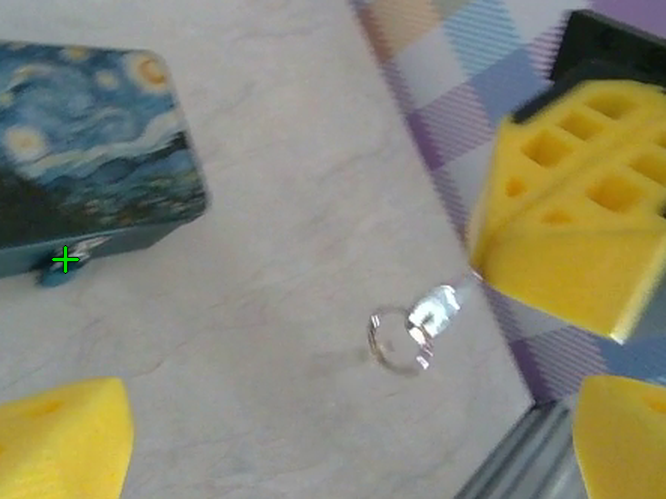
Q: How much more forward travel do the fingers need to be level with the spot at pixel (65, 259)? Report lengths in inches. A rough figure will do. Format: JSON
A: {"result_in": 9}
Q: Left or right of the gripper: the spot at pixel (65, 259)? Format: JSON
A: {"result": "left"}
